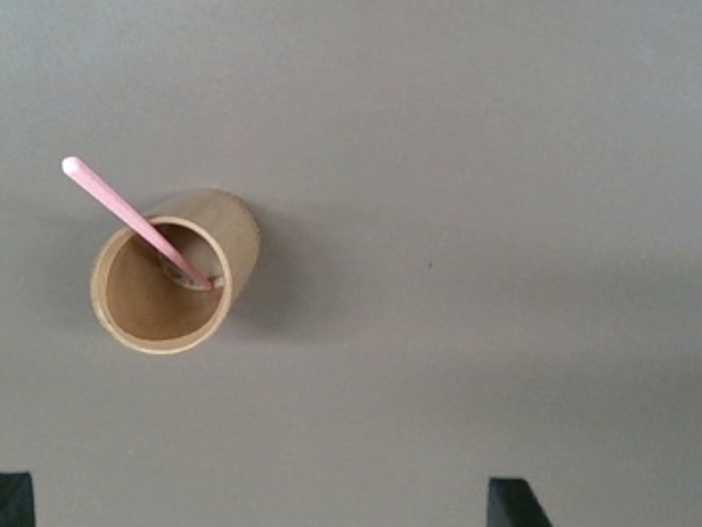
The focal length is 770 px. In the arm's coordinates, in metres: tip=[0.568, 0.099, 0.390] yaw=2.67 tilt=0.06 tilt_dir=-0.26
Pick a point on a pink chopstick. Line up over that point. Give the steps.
Pink chopstick: pixel (162, 247)
Spot straight below the gripper: (332, 228)
Gap right in the image ~ -0.091 m
Gap up in the image ~ 0.009 m (as if seen from straight overhead; perspective puts the point's pixel below the landing spot)
Image right, in the arm's axes = (cos(yaw), sin(yaw)) = (cos(2.67), sin(2.67)) = (-0.891, 0.454)
Image up, in the arm's axes = (-sin(yaw), cos(yaw)) = (-0.454, -0.891)
Move = gap right * image right + gap up * image up = -0.091 * (-0.891, 0.454) + 0.009 * (-0.454, -0.891) = (0.077, -0.049) m
New position = tip + move = (0.568, 0.099) + (0.077, -0.049) = (0.645, 0.050) m
Length of the move = sqrt(0.077**2 + (-0.049)**2) = 0.091 m
Lined up to begin with (within 0.02 m)? 0.091 >= 0.02, so no
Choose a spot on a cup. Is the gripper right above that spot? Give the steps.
Cup: pixel (148, 303)
Spot straight below the gripper: (332, 228)
Gap right in the image ~ -0.118 m
Gap up in the image ~ -0.038 m
Image right, in the arm's axes = (cos(yaw), sin(yaw)) = (cos(2.67), sin(2.67)) = (-0.891, 0.454)
Image up, in the arm's axes = (-sin(yaw), cos(yaw)) = (-0.454, -0.891)
Move = gap right * image right + gap up * image up = -0.118 * (-0.891, 0.454) + (-0.038) * (-0.454, -0.891) = (0.122, -0.020) m
New position = tip + move = (0.568, 0.099) + (0.122, -0.020) = (0.690, 0.079) m
Length of the move = sqrt(0.122**2 + (-0.020)**2) = 0.124 m
Lined up (within 0.02 m)? 0.124 >= 0.02, so no
